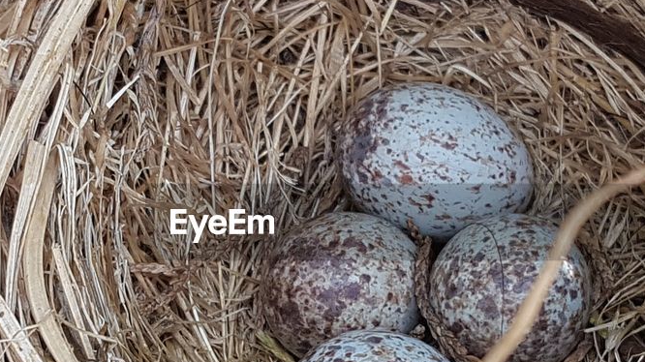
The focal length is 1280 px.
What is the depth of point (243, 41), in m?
0.155
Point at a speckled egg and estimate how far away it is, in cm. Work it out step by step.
Pixel: (431, 160)
Edges: (339, 140), (533, 182)
Apparent size = √((533 - 339)² + (182 - 140)²) = 198 px
Physical size ≈ 2.3 cm
Distance = focal length × physical size / apparent size = 1280 × 2.3 / 198 = 14.9 cm
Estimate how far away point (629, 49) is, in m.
0.154
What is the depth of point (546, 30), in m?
0.157
